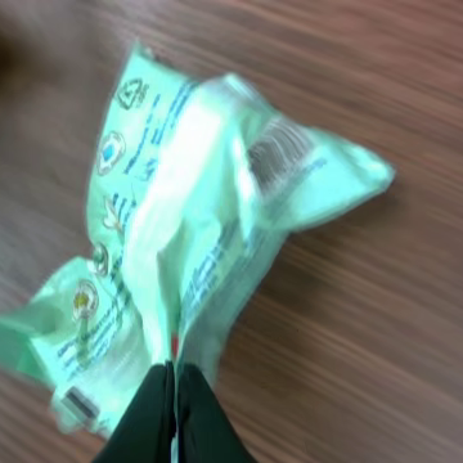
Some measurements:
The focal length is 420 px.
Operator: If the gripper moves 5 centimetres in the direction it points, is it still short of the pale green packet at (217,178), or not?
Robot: no
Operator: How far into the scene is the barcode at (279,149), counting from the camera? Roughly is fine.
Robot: It's roughly 11 centimetres from the lens.
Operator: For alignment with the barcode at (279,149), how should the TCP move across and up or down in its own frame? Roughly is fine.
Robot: To center the barcode at (279,149) on the tool axis, the gripper moves 3 centimetres right and 4 centimetres up.
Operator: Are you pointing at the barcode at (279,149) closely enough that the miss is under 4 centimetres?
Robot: no
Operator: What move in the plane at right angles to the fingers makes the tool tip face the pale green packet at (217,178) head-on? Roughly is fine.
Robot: Needs 1 centimetre right and 4 centimetres up to point at the pale green packet at (217,178).
